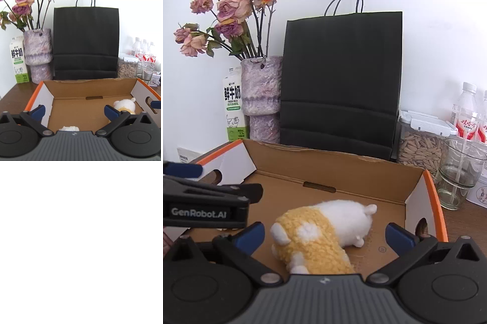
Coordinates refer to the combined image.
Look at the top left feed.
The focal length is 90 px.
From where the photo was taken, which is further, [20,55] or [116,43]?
[20,55]

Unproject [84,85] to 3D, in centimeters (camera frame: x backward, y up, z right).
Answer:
(-28.5, -1.5, 1.2)

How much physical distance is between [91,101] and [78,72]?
0.459 feet

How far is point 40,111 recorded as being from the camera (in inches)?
4.48

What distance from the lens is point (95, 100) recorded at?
297 mm

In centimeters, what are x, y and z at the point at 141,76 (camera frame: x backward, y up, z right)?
(-35.6, 1.8, 27.8)

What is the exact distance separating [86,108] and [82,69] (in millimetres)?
170

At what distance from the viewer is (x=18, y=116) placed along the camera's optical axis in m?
0.076

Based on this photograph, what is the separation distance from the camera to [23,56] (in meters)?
0.360

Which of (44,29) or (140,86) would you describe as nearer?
(140,86)

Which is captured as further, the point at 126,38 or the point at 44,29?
the point at 126,38

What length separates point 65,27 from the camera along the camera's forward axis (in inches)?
12.03

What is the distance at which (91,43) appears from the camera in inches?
13.05

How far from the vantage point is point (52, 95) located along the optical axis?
0.955ft

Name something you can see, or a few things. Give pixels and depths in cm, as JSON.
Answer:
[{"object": "milk carton", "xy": [19, 60], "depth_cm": 35.9}, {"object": "purple vase", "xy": [38, 54], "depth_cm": 32.9}, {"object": "open cardboard box", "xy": [75, 89], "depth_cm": 28.8}, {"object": "black paper bag", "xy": [86, 43], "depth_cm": 33.3}]

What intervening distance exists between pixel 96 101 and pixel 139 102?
0.155 m

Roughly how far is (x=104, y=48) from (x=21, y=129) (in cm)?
35.3

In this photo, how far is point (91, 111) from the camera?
0.255 meters
